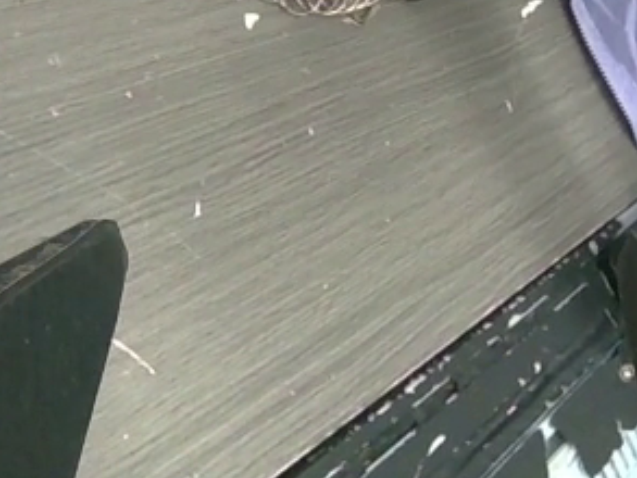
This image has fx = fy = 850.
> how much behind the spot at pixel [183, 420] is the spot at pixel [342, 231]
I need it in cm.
6.9
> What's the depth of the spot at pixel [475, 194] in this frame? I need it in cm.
48.2
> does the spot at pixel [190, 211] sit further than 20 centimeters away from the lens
yep
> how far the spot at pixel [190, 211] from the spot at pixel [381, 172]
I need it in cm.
11.5
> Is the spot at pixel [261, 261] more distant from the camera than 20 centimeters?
yep
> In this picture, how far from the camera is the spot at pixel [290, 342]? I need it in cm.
38.7
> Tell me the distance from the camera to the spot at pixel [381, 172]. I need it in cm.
44.4
